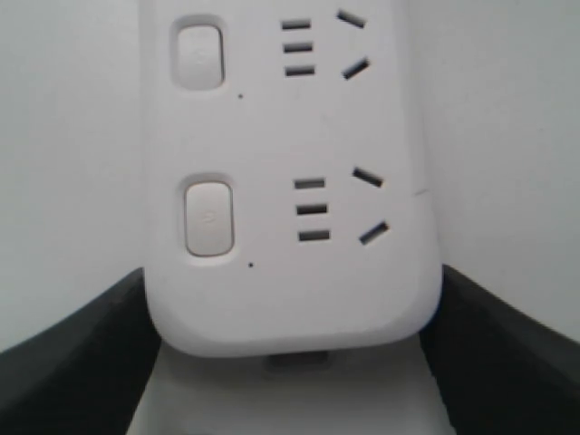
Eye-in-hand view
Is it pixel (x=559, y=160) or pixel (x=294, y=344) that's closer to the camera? Should be pixel (x=294, y=344).
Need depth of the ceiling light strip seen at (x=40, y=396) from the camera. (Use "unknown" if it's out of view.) unknown
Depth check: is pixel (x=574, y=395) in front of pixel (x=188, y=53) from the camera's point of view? yes
